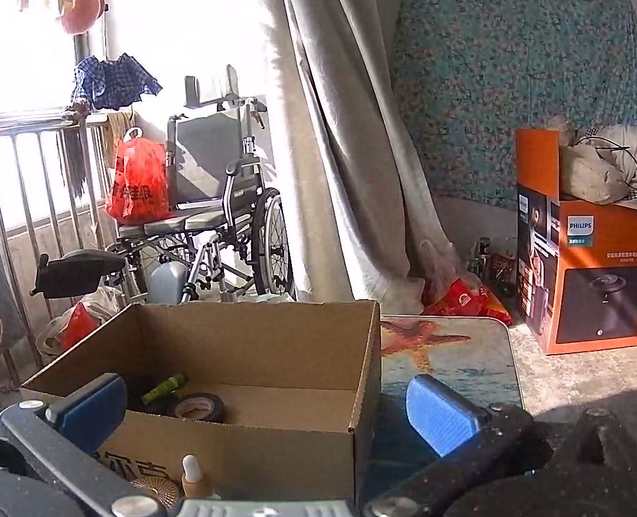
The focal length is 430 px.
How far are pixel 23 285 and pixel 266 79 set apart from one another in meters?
1.27

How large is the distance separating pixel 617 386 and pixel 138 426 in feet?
4.68

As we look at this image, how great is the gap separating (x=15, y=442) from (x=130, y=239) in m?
1.69

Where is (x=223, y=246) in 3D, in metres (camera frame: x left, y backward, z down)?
(0.337, -1.560, -0.042)

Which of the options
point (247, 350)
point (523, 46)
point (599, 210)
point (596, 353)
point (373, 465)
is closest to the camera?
point (373, 465)

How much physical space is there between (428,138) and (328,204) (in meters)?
0.78

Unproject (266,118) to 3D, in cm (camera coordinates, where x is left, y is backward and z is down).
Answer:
(24.6, -210.3, -69.1)

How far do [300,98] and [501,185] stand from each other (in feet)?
3.67

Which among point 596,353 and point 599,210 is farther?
point 596,353

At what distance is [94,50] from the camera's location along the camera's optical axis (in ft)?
6.78

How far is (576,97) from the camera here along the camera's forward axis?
1.79 meters

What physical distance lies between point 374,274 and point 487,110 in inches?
41.92

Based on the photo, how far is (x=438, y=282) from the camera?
1679 mm

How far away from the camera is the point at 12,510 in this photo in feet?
0.14

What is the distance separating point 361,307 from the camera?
0.48 meters

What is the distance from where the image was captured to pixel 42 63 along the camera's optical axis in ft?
5.98

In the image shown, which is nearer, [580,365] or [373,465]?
[373,465]

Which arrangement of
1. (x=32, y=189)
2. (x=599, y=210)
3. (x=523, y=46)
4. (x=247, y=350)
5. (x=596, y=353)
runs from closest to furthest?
(x=247, y=350)
(x=599, y=210)
(x=596, y=353)
(x=32, y=189)
(x=523, y=46)

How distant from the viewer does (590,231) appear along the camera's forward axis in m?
1.25

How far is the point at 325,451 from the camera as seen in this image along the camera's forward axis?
0.929 feet

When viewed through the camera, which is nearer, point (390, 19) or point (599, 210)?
point (599, 210)

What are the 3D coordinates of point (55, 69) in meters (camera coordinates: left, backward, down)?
(1.368, -1.910, -1.036)

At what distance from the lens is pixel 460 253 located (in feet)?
6.92
